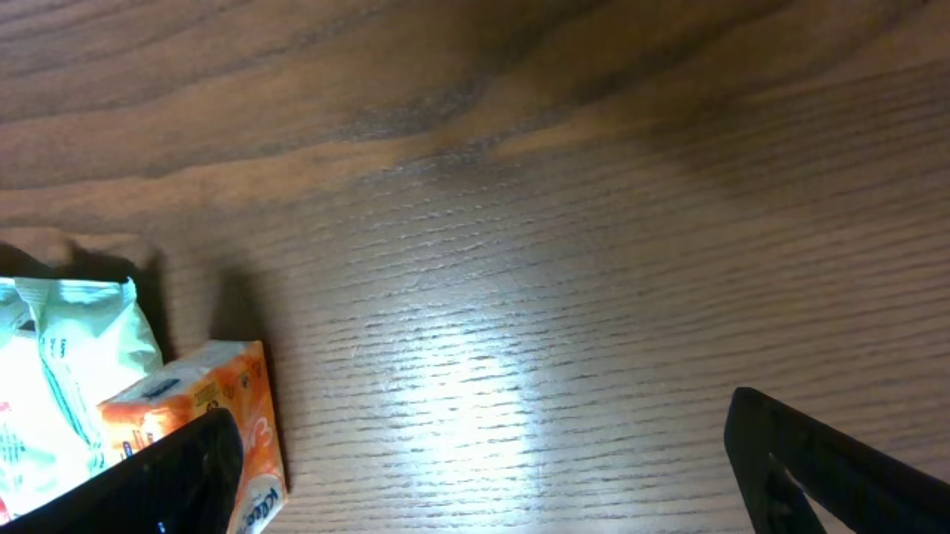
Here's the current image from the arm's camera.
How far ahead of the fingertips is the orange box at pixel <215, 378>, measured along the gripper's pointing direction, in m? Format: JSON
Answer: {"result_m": 0.05}
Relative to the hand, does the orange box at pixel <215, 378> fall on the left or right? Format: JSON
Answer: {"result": "left"}
